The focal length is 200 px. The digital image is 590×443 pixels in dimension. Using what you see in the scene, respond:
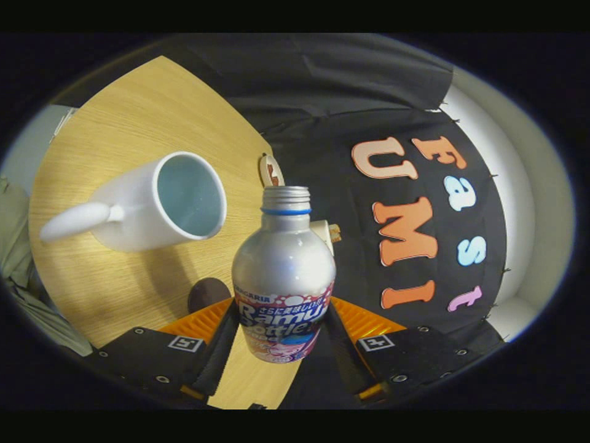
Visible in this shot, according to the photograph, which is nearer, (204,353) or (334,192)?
(204,353)

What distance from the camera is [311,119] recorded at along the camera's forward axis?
34.11 inches

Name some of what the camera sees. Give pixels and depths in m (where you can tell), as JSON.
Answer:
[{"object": "small round disc", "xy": [270, 170]}, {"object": "round light wooden table", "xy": [123, 122]}, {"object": "white ceramic cup", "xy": [158, 206]}, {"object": "silver metal bottle", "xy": [283, 271], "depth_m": 0.099}]

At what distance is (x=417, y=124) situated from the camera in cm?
82.4

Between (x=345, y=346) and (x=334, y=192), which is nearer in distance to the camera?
(x=345, y=346)

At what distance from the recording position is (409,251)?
2.582ft

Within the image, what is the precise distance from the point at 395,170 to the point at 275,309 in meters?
0.939

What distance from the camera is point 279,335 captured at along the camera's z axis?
0.356 ft

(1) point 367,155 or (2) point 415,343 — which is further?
(1) point 367,155

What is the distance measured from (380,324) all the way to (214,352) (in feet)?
0.304

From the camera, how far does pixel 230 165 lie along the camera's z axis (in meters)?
0.413

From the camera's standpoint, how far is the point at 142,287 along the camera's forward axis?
0.137 m

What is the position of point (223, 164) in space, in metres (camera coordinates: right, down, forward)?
(-0.148, -0.138, 0.380)

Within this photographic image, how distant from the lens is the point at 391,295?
0.761 metres

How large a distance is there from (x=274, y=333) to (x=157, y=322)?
131mm

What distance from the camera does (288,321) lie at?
105 millimetres

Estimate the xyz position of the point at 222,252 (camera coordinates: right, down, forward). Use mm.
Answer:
(-120, 59, 309)

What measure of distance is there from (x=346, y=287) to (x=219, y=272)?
0.677 meters
